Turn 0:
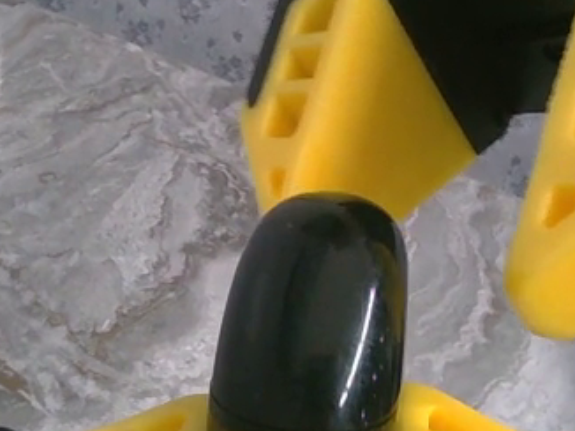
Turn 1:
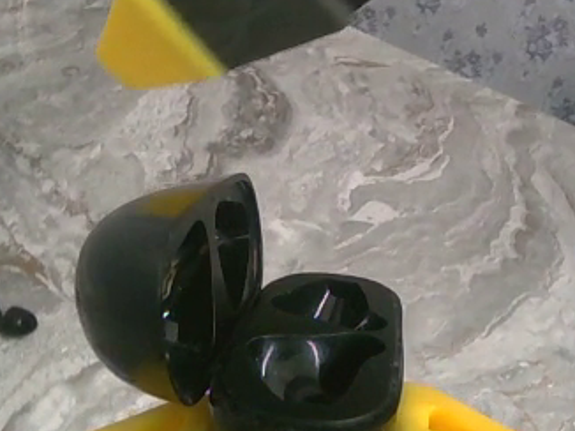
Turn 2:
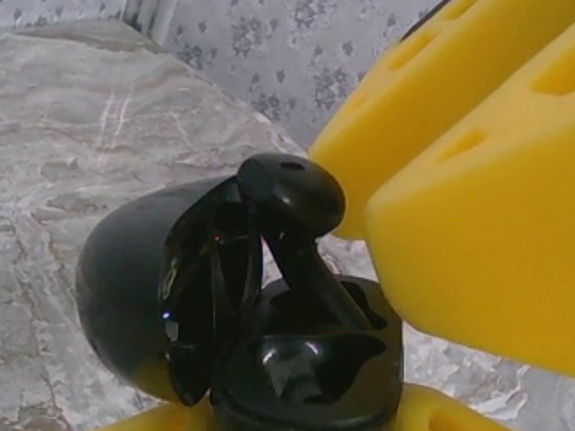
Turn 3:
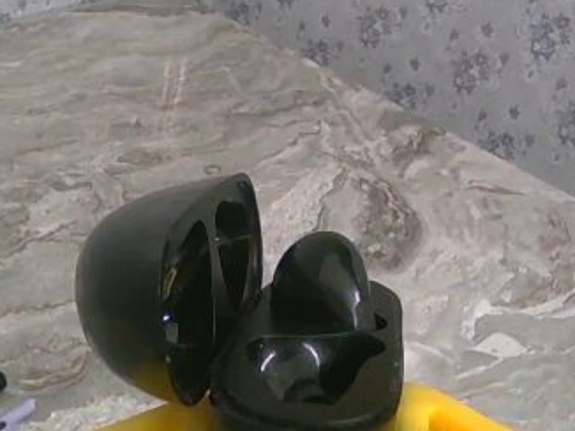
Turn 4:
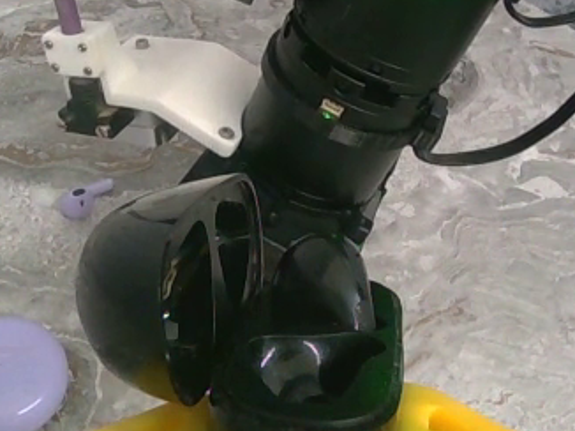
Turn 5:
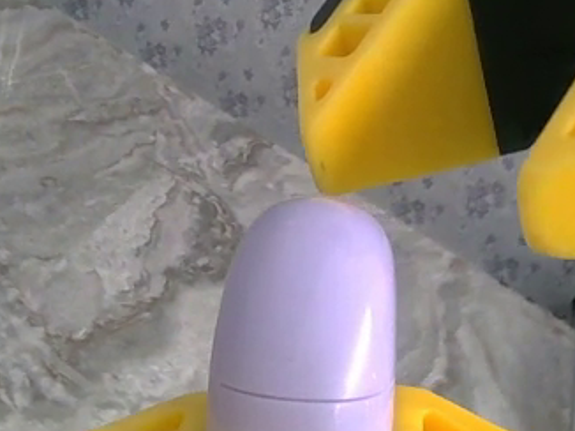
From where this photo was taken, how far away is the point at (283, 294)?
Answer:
7.1 cm
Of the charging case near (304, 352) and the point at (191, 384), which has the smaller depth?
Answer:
the charging case near (304, 352)
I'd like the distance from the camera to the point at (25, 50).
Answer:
64.7 cm
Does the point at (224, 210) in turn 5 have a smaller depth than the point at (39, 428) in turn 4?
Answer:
no
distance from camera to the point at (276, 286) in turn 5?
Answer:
7.1 cm
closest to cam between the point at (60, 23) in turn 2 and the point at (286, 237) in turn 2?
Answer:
the point at (286, 237) in turn 2
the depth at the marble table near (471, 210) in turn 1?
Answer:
48.4 cm
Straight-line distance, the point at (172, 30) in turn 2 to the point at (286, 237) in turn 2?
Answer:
77.7 cm
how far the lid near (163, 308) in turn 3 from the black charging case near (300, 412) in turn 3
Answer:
1.6 cm
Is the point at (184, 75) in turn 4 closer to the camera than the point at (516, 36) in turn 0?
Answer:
no
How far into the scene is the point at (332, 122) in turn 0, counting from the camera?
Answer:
12.7 cm
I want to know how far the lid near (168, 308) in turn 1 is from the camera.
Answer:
6.8 cm
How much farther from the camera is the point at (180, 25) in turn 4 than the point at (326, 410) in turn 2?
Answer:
39.1 cm
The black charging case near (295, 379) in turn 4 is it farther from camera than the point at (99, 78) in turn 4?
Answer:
no
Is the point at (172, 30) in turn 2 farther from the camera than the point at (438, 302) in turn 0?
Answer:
yes
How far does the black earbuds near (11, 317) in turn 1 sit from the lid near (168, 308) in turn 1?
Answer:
28.4 cm
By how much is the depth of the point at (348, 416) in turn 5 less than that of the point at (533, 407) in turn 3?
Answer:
33.8 cm
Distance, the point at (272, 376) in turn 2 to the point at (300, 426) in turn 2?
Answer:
0.8 cm
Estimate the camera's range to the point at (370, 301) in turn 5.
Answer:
7.2 cm
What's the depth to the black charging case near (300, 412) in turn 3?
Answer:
6.7 cm
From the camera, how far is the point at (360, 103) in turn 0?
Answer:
13.2 cm
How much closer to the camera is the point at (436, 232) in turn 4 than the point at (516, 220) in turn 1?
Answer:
9.1 cm
